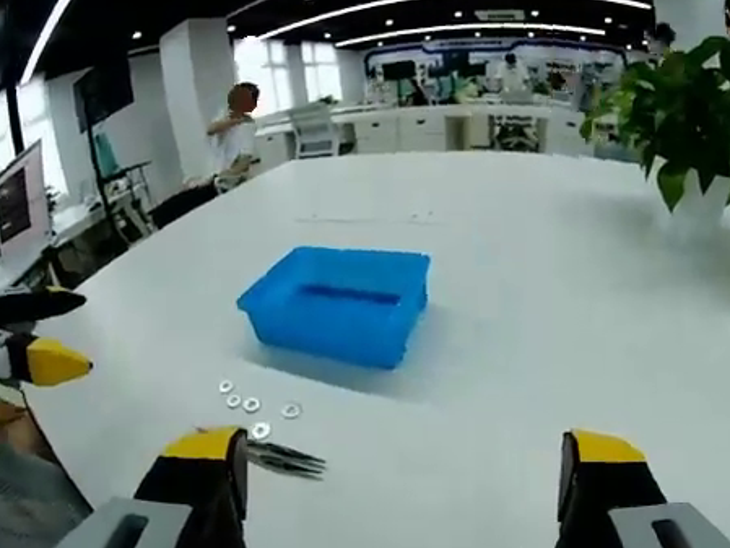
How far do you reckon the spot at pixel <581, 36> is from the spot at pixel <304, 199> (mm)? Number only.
5671
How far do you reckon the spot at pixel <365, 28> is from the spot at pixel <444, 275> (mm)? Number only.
6054
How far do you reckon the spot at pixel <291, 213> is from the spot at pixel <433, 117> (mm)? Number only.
2207
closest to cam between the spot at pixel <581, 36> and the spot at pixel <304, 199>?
spot at pixel <304, 199>
